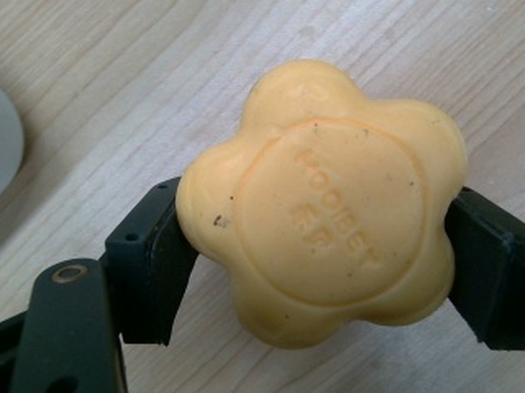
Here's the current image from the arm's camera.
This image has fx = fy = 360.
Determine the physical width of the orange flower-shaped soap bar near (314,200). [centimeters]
5.3 cm
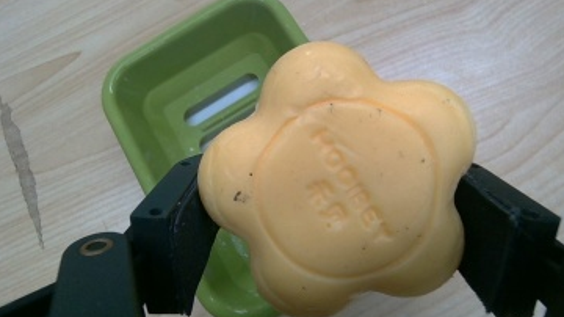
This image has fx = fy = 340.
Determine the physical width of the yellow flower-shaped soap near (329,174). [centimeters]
5.5 cm
